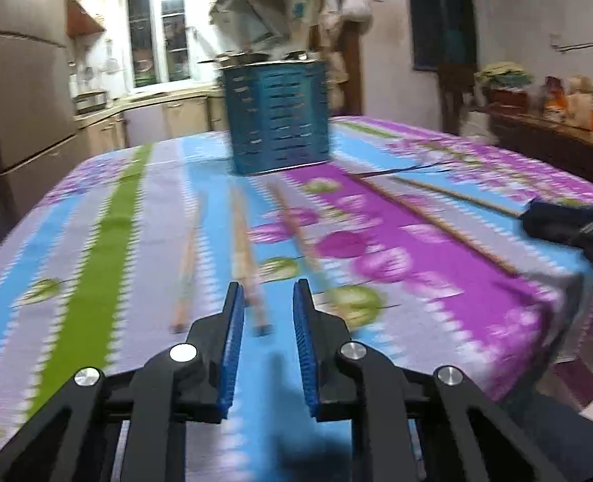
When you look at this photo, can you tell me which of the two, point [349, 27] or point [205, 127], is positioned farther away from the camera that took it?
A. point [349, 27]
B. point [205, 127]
B
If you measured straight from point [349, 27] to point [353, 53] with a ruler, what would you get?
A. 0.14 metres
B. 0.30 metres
A
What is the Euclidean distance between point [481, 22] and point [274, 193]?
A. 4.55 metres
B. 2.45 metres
B
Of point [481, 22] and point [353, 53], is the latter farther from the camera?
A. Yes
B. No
B
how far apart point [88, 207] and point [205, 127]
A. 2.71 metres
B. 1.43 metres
A
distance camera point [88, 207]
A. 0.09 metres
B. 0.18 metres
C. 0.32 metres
C
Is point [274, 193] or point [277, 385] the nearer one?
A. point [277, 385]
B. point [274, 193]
A
